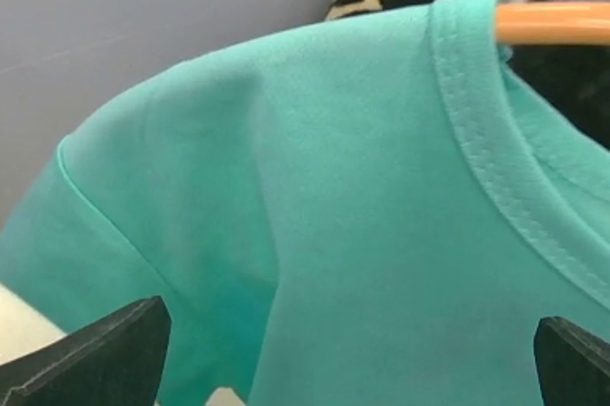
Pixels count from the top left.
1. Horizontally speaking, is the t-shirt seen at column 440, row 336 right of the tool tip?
Yes.
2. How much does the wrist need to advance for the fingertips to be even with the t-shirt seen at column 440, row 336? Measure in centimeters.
2.3 cm from the fingertips.
